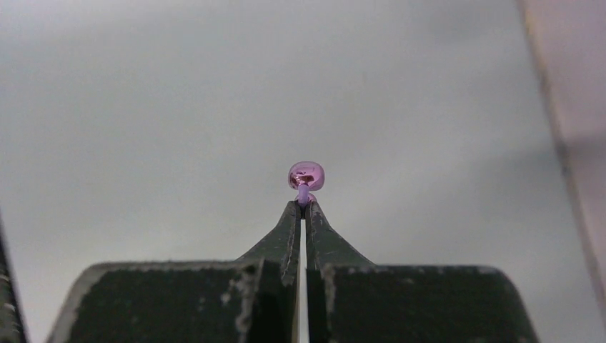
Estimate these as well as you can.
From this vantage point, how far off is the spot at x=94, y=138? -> 14.0 inches
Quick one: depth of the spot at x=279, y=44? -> 15.3 inches
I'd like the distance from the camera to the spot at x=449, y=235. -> 16.0 inches
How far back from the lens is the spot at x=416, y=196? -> 15.9 inches
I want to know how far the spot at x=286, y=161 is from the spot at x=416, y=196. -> 7.0 inches
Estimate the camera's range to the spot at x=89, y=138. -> 14.0 inches
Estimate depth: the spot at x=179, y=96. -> 14.6 inches
